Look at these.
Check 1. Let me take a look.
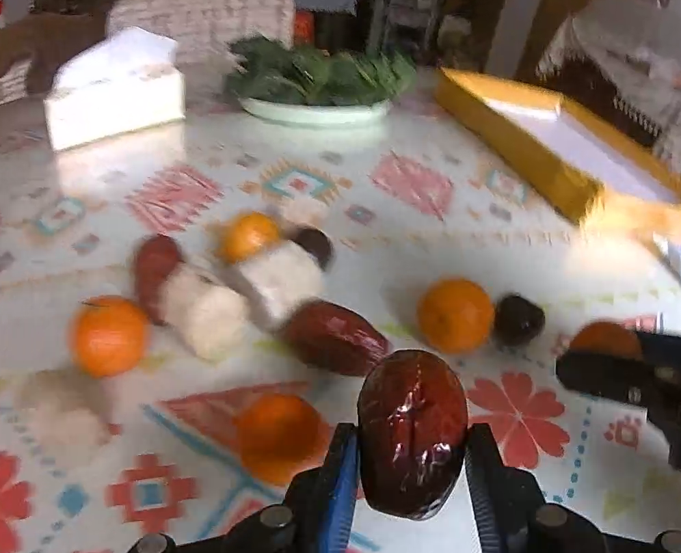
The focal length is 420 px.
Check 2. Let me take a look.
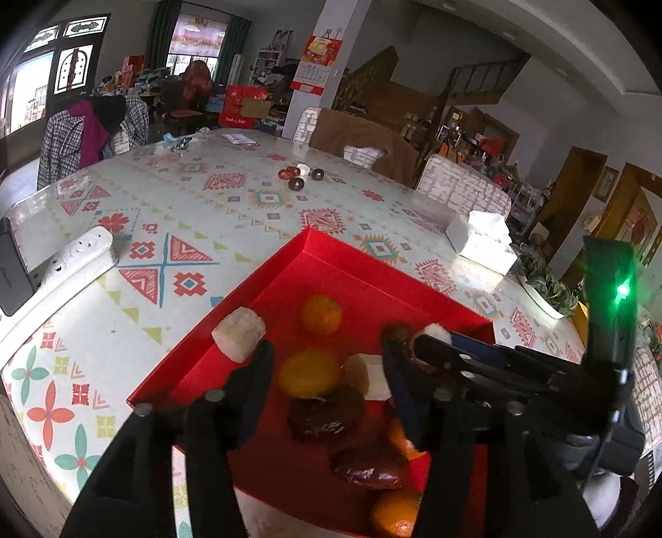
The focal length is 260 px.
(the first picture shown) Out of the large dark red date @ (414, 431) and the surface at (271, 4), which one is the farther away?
The surface at (271, 4) lies farther out.

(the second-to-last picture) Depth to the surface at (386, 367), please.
Roughly 119 millimeters from the viewpoint.

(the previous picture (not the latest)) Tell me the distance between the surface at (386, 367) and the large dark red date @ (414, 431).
roughly 23 millimeters

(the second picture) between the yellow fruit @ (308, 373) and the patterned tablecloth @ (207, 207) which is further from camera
The patterned tablecloth, I'd say.

